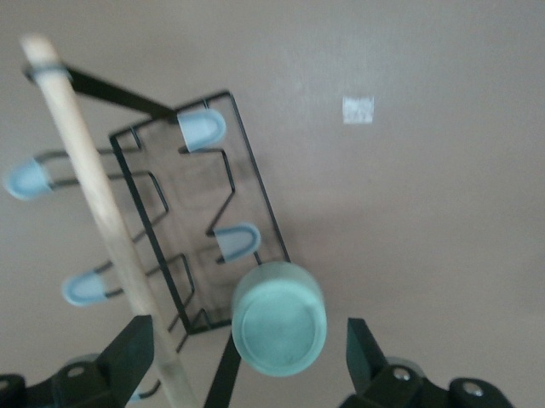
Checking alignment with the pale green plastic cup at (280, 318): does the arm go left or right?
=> Right
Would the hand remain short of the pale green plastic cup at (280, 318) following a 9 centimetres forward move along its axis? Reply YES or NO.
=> NO
